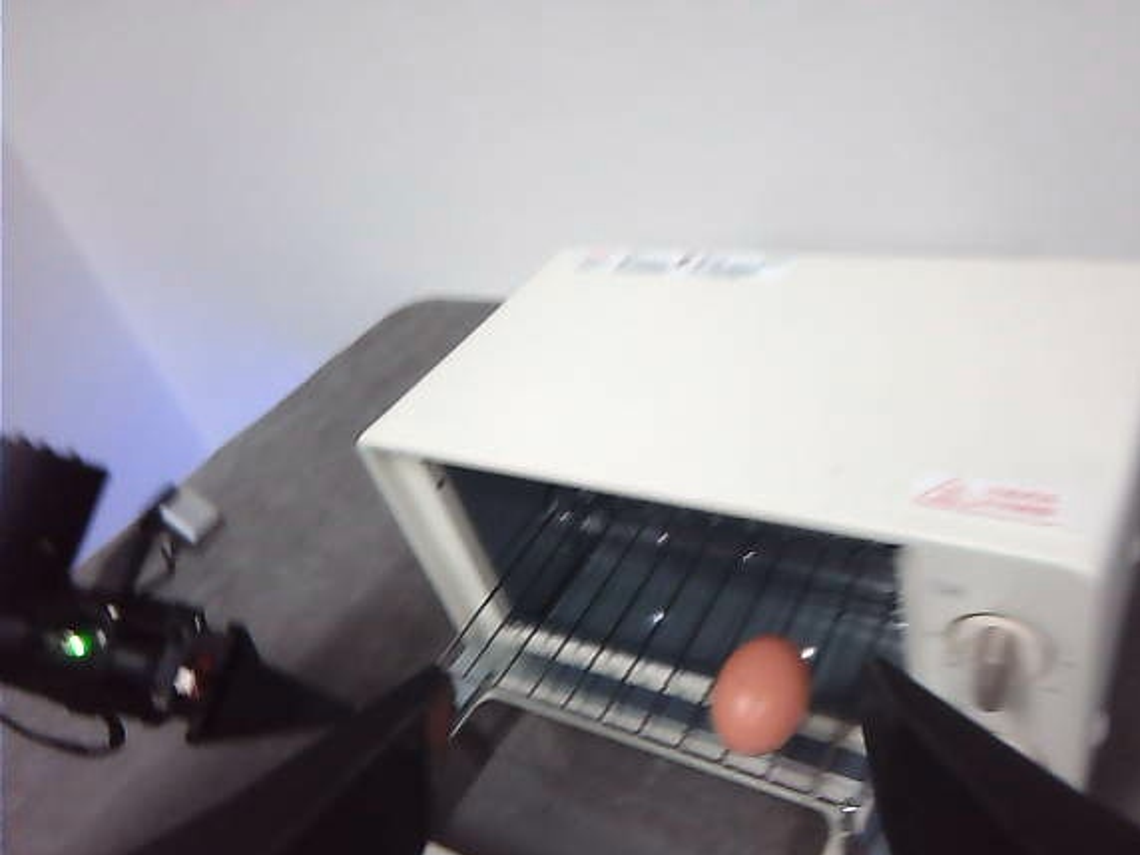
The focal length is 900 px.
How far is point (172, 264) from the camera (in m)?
1.143
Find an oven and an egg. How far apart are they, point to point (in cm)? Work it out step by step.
Oven: at (680, 457), depth ≈ 39.7 cm
Egg: at (760, 702), depth ≈ 42.4 cm
Offset in the image plane ≈ 12.1 cm
Depth offset = 42.4 − 39.7 = 2.7 cm
Total distance = √(offset in the image plane² + depth offset²) = √(12.1² + 2.7²) = 12.4 cm
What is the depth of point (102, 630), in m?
0.436
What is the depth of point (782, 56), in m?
0.698
